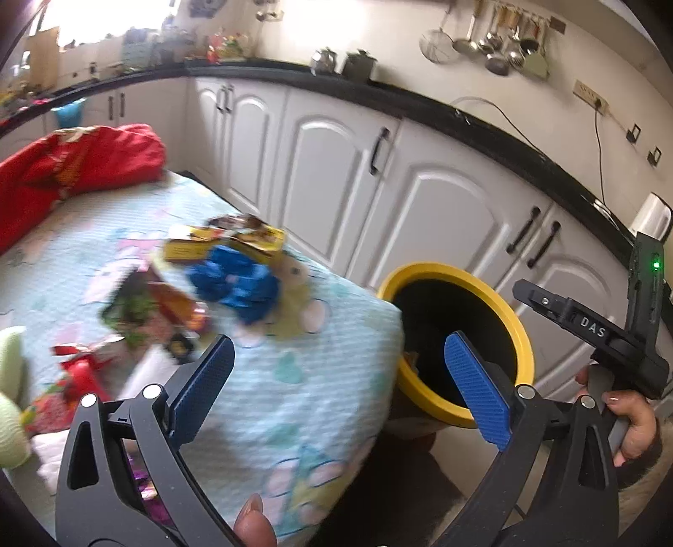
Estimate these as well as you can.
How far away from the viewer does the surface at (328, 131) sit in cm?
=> 65.2 centimeters
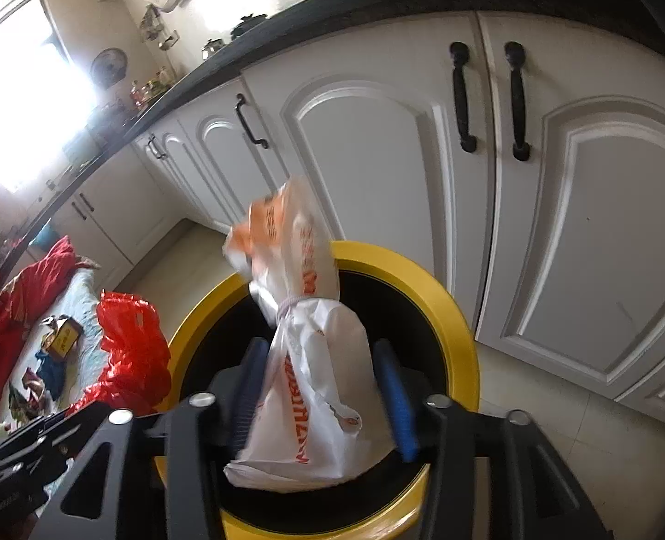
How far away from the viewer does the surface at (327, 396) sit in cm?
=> 8.6 centimeters
